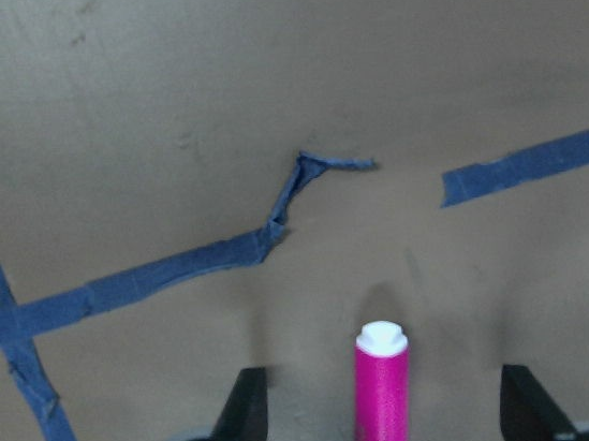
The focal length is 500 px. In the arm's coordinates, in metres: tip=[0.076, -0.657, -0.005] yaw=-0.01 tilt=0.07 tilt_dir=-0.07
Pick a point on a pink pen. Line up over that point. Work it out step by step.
Pink pen: at (381, 400)
Going straight down, the gripper lands at: (383, 391)
Gap right in the image: about -0.002 m
Gap up in the image: about 0.005 m
Image right, in the arm's axes = (cos(yaw), sin(yaw)) = (cos(-0.01), sin(-0.01)) = (1.000, -0.010)
Image up, in the arm's axes = (-sin(yaw), cos(yaw)) = (0.010, 1.000)
Move = gap right * image right + gap up * image up = -0.002 * (1.000, -0.010) + 0.005 * (0.010, 1.000) = (-0.002, 0.005) m
Target = tip + move = (0.076, -0.657) + (-0.002, 0.005) = (0.074, -0.652) m
Distance to move = sqrt((-0.002)^2 + 0.005^2) = 0.005 m
Lined up before the move (within 0.02 m)? 0.005 < 0.02, so yes
